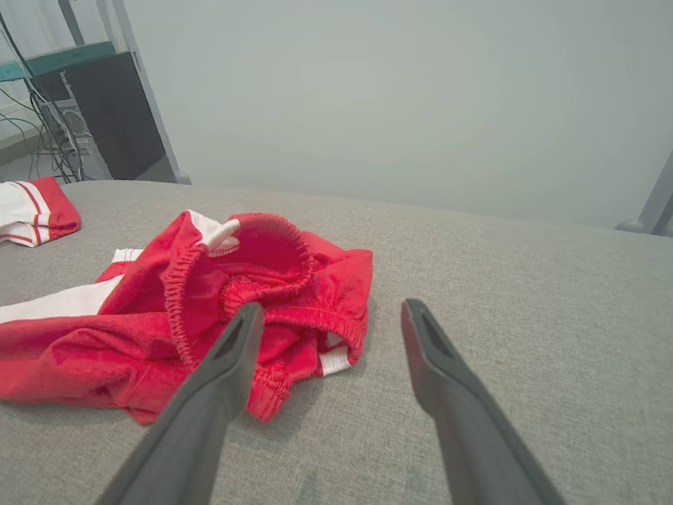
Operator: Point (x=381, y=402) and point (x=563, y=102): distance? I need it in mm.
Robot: 525 mm.
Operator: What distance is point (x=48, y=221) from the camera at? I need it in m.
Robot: 0.361 m.
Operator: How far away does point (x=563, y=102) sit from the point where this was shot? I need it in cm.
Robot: 50.1 cm.
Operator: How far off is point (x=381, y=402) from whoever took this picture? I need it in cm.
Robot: 19.0 cm.
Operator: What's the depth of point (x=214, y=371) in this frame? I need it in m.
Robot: 0.076 m.
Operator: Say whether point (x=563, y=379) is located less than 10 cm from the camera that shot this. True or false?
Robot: False.
